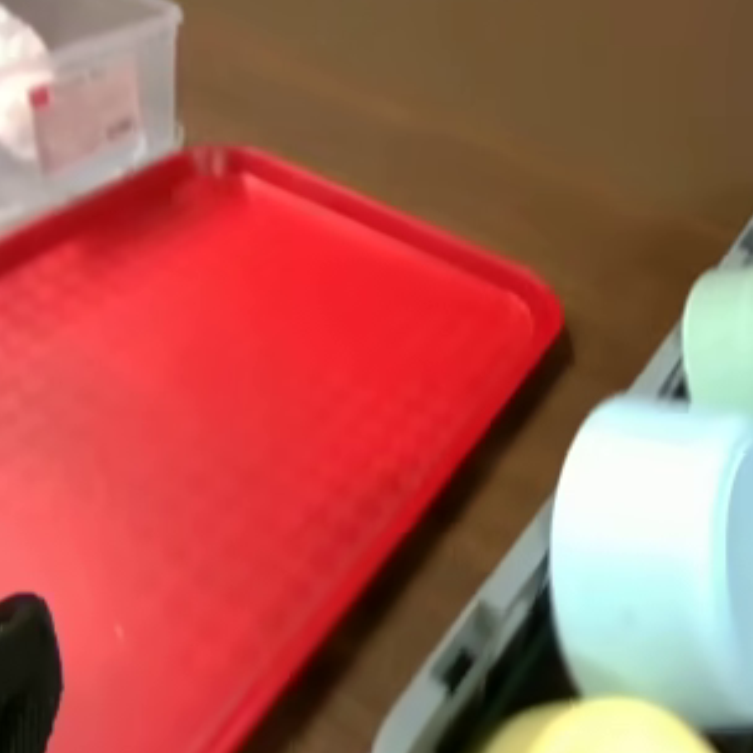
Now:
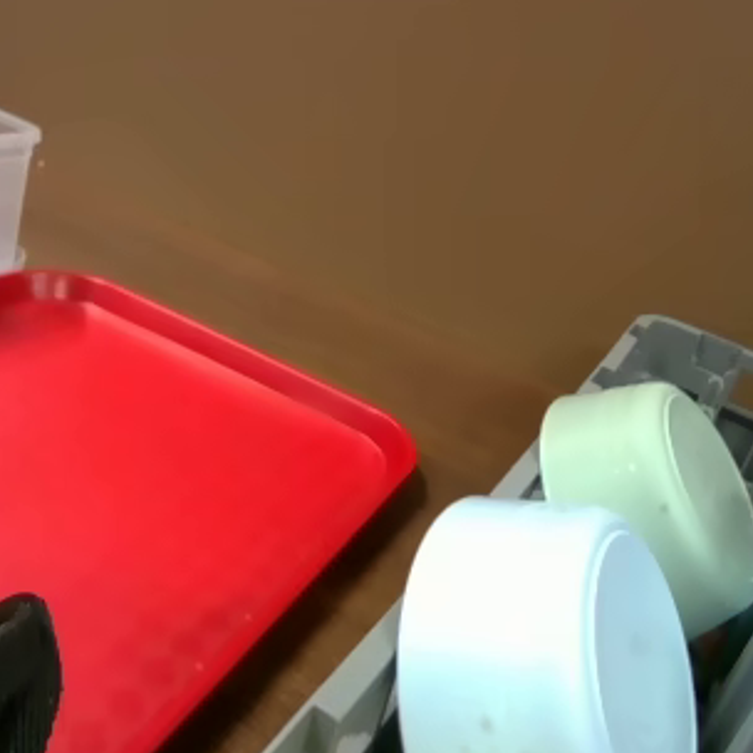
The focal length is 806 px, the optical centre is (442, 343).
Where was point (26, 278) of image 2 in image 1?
[187, 157]
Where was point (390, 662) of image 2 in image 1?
[543, 558]
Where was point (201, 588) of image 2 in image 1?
[375, 454]
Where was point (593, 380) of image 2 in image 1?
[741, 244]
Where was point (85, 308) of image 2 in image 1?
[244, 180]
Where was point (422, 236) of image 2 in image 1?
[561, 74]
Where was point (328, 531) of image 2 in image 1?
[482, 395]
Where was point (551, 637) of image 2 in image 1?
[684, 548]
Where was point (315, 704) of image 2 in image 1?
[482, 598]
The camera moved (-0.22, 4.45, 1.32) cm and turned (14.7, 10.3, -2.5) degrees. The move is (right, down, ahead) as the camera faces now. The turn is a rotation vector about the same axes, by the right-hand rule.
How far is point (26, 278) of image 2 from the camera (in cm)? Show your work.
Same point in image 1: (187, 157)
Lens distortion: small
Without the rotation = (187, 157) rotated by (-14.7, -10.3, 2.5) degrees = (30, 347)
Parallax in y = 347 − 278 = 69 px
Pixels from centre = 347 − 343 = 4 px
Depth = (focal length × move down − pixels from centre × move ahead) / parallax = (806 × 4.45 − 4 × 1.32) / 69 = (3586.7 − 5.28) / 69 = 3581.42 / 69 = 51.9 cm
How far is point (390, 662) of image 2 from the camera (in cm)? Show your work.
Same point in image 1: (543, 558)
Lens distortion: small
Without the rotation = (543, 558) rotated by (-14.7, -10.3, 2.5) degrees = (385, 801)
Parallax in y = 801 − 662 = 139 px
Pixels from centre = 801 − 343 = 458 px
Depth = (focal length × move down − pixels from centre × move ahead) / parallax = (806 × 4.45 − 458 × 1.32) / 139 = (3586.7 − 604.56) / 139 = 2982.14 / 139 = 21.5 cm
